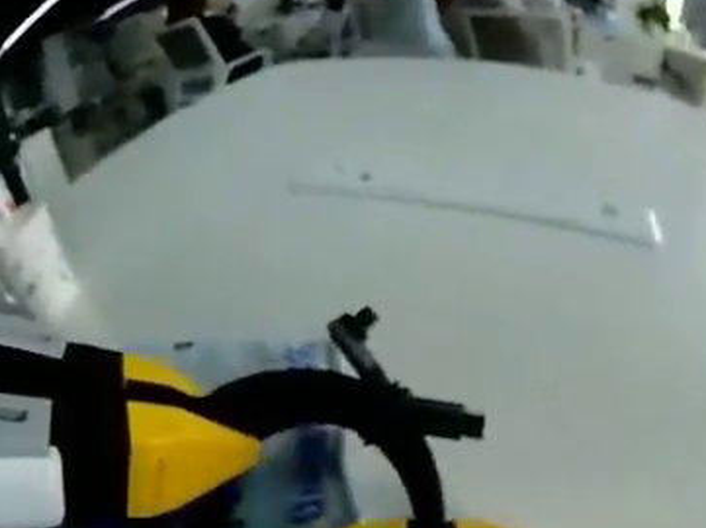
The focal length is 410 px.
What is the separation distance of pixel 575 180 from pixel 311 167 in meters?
0.238

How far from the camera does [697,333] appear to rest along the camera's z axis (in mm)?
175

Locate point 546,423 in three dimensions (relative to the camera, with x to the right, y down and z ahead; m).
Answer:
(0.082, 0.067, 0.154)

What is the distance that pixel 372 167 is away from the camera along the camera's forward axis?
366mm

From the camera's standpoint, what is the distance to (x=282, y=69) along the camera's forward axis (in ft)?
2.894

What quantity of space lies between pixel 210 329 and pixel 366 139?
27.2 cm

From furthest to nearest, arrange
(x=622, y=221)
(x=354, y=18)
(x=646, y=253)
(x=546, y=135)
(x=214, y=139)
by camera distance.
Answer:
1. (x=354, y=18)
2. (x=214, y=139)
3. (x=546, y=135)
4. (x=622, y=221)
5. (x=646, y=253)

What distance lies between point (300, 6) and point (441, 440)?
11.884ft

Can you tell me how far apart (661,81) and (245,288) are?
15.365 feet

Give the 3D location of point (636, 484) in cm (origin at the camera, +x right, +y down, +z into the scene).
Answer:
(11.4, 8.7, 12.2)

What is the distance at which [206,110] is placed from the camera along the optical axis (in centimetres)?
67.7

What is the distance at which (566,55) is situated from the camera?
1.400m

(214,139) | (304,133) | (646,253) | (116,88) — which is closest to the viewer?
(646,253)

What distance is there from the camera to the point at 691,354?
165 millimetres

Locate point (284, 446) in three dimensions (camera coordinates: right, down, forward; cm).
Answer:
(-3.0, 7.2, 15.5)

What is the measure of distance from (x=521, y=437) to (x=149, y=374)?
0.147m

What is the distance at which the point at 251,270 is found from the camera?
10.63 inches

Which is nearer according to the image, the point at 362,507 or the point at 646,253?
the point at 362,507

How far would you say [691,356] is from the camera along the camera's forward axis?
16.4 cm

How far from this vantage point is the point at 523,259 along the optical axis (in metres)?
0.242

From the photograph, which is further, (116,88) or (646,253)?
(116,88)

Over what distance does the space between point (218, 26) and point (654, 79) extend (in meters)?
3.961

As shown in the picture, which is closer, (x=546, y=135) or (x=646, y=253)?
(x=646, y=253)
